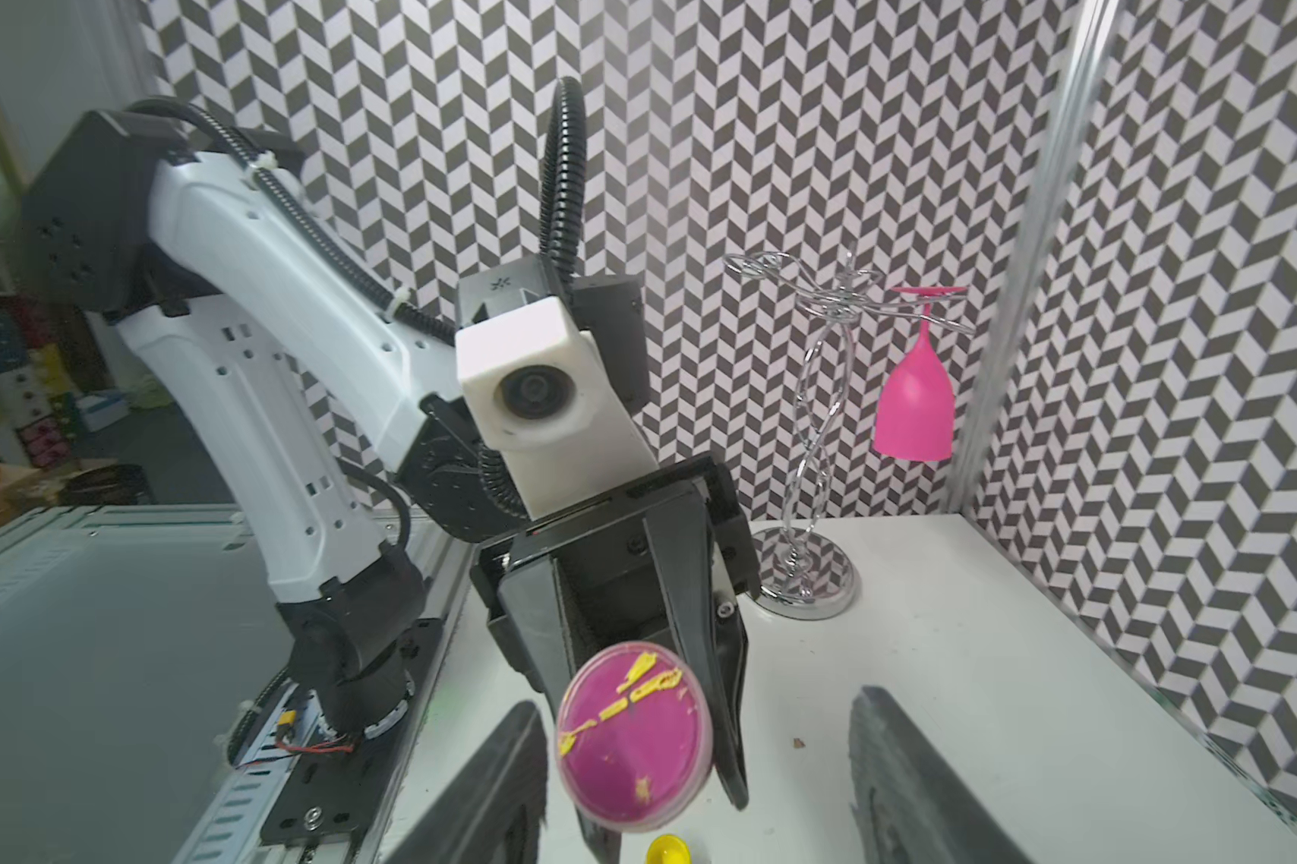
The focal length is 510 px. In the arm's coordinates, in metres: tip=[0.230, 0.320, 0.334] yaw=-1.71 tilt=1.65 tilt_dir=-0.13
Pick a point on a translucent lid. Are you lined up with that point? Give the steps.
Translucent lid: pixel (630, 733)
Spot straight below the gripper: (680, 796)
Error right in the picture ≈ -0.011 m
Error up in the picture ≈ 0.010 m
Picture right, in the arm's axes = (cos(yaw), sin(yaw)) = (cos(-1.71), sin(-1.71)) = (-0.139, -0.990)
Picture up, in the arm's axes = (-sin(yaw), cos(yaw)) = (0.990, -0.139)
Move = error right · picture right + error up · picture up = -0.011 · (-0.139, -0.990) + 0.010 · (0.990, -0.139) = (0.011, 0.009) m
Goal = tip + move = (0.230, 0.320) + (0.011, 0.009) = (0.241, 0.329) m
Distance to move = √(0.011² + 0.009²) = 0.014 m
Lined up (within 0.02 m)? 0.014 < 0.02, so yes
